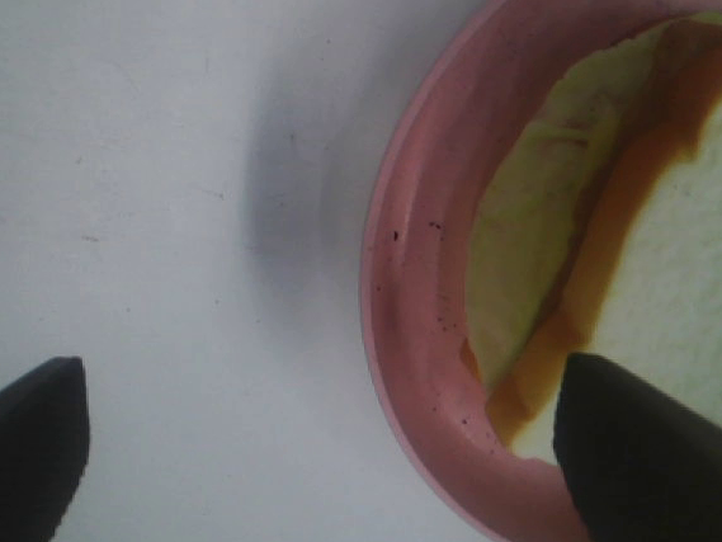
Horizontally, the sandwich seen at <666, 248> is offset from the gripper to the right.
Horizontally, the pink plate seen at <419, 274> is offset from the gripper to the right.
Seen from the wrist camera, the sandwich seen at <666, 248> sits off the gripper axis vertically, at 1.0 centimeters up.
